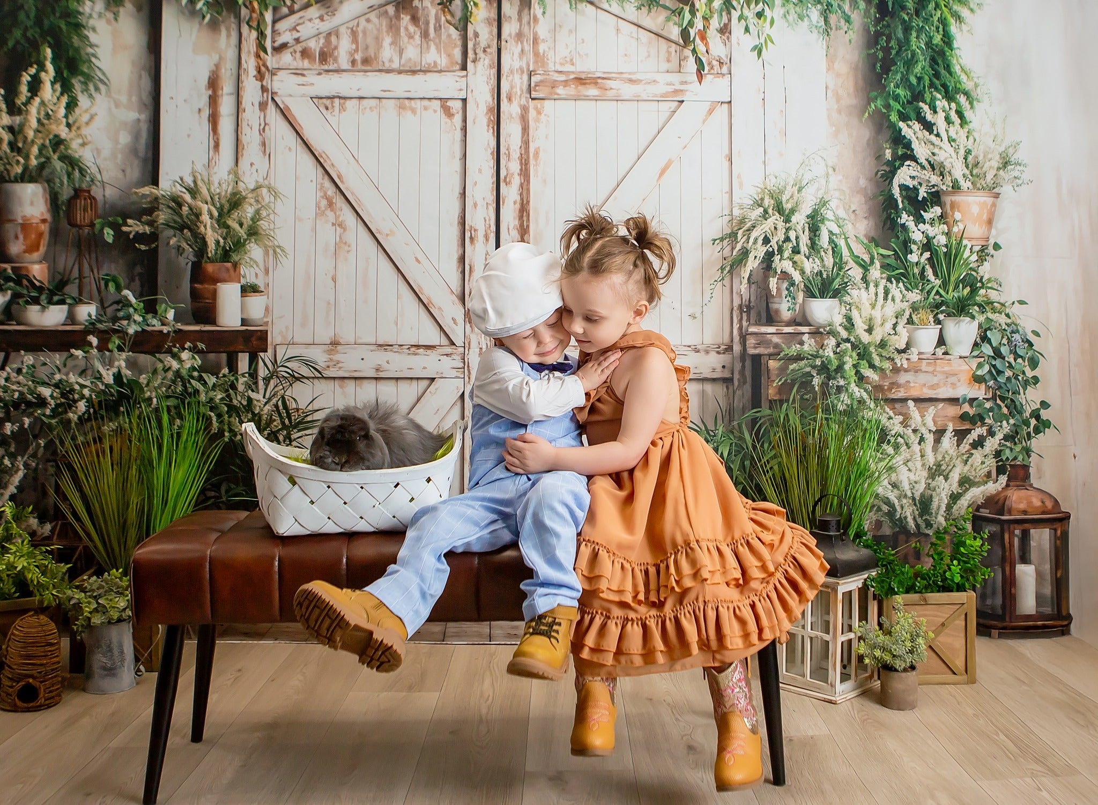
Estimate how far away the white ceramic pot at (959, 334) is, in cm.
343.4
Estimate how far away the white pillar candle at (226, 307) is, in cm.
326.4
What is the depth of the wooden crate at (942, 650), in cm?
269.1
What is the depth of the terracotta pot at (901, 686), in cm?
248.6
